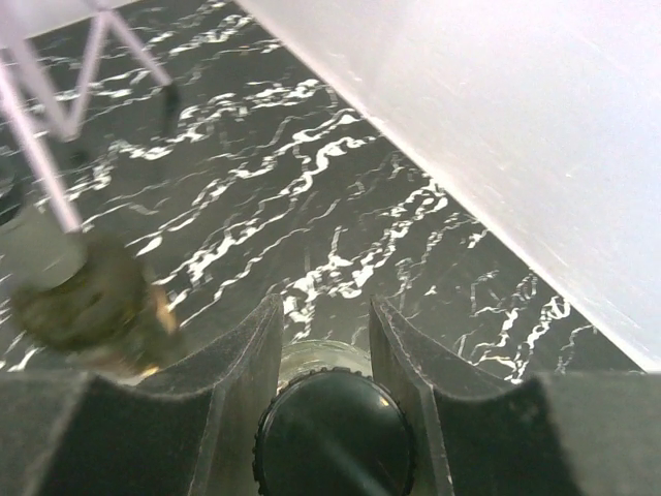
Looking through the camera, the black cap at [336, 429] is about 8.2 centimetres away.
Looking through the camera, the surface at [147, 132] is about 50.2 centimetres away.
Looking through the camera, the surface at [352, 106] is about 58.7 centimetres away.
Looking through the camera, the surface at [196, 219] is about 46.6 centimetres away.
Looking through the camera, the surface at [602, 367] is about 48.5 centimetres away.
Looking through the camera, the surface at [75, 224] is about 39.6 centimetres away.
